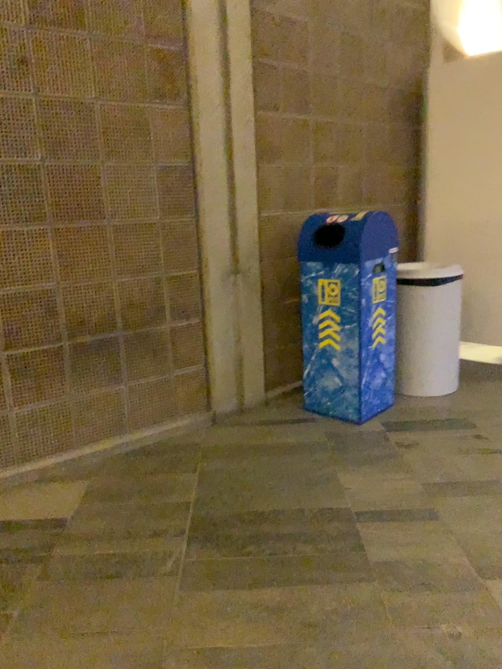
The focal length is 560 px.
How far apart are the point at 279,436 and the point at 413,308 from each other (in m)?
1.07

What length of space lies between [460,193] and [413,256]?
0.59m

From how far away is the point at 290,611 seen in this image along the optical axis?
155 cm

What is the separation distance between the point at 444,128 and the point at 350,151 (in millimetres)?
696

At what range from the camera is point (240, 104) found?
2762 mm

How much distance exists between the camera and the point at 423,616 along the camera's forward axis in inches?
59.7

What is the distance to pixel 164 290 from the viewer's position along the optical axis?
8.82ft

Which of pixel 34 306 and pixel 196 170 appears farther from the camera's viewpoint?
pixel 196 170

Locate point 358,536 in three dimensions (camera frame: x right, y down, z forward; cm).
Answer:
(37, 70, 188)

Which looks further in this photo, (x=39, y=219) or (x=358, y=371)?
(x=358, y=371)

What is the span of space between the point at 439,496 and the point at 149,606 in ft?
3.73

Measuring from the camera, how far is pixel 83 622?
155cm

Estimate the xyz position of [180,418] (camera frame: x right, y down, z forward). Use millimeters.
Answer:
(-354, 464, 2848)

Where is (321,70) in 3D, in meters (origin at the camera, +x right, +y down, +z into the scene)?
(0.41, -1.45, 3.16)

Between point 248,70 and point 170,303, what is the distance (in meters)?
1.22

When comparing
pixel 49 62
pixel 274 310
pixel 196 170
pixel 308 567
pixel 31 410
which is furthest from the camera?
pixel 274 310

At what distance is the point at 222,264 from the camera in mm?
2836

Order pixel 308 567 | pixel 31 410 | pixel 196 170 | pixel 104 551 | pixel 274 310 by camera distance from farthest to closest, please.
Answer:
pixel 274 310 → pixel 196 170 → pixel 31 410 → pixel 104 551 → pixel 308 567

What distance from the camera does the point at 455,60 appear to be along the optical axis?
363cm

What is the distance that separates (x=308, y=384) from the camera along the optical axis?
303 cm

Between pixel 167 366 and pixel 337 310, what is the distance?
2.92ft

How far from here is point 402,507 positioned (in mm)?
2047

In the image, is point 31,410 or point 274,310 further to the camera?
point 274,310
